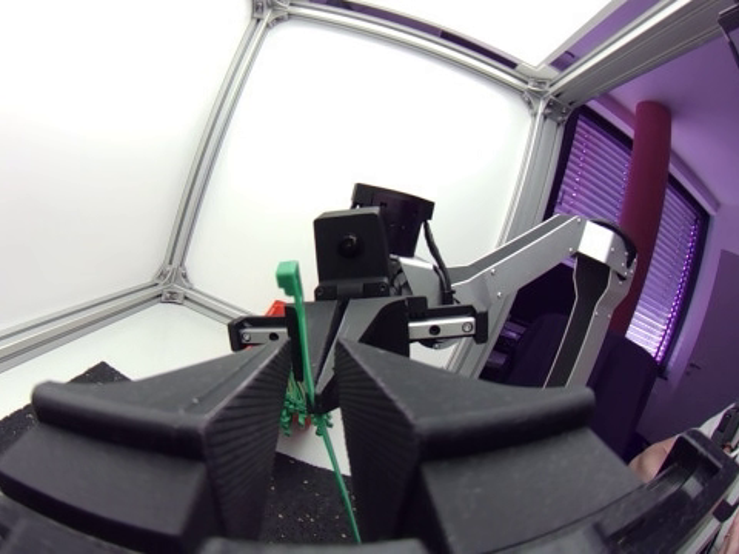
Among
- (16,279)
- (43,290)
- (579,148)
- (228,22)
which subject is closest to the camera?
(16,279)

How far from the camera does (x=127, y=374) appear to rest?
1.353 ft

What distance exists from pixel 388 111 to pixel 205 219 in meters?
0.491

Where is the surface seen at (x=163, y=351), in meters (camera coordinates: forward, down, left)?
(0.525, 0.139, 0.353)

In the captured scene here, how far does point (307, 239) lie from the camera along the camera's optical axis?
756 millimetres

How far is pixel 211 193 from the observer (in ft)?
2.404

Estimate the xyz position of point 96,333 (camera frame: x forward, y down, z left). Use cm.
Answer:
(45.9, 10.8, 46.1)

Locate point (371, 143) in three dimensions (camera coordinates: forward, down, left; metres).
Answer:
(0.721, -0.288, -0.011)

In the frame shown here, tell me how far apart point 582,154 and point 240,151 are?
9.315 ft

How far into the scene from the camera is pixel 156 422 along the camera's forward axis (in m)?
0.035

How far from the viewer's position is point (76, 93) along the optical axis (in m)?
0.288

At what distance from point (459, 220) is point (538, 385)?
556 millimetres

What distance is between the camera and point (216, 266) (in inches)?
30.06

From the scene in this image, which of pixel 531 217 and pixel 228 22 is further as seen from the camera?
pixel 531 217

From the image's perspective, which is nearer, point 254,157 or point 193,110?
point 193,110

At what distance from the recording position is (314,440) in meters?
0.481

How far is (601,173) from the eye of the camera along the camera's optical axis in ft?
8.110

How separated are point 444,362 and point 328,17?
2.810 ft

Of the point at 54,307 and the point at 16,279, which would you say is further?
the point at 54,307

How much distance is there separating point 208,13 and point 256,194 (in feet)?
1.375

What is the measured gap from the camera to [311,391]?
124mm

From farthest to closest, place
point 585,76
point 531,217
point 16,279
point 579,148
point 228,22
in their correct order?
point 579,148 → point 531,217 → point 228,22 → point 585,76 → point 16,279

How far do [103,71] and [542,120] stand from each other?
0.870m
